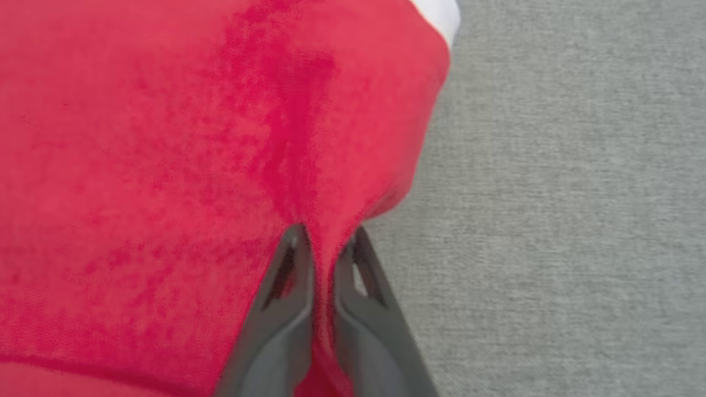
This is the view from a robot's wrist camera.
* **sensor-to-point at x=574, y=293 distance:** 14.7 centimetres.
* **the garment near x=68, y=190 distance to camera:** 11.8 centimetres.
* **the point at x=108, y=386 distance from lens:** 11.5 centimetres.
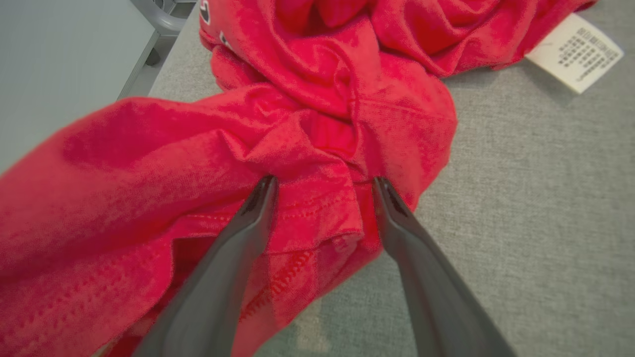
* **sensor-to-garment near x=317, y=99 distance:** 9.8 centimetres.
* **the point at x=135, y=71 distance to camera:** 57.7 centimetres.
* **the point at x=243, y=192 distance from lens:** 10.3 centimetres.
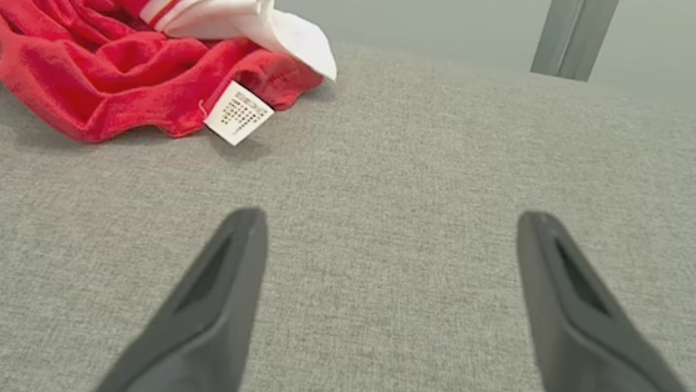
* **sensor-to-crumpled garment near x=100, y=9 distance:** 34.6 centimetres.
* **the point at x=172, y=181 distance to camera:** 28.7 centimetres.
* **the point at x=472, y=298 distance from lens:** 25.0 centimetres.
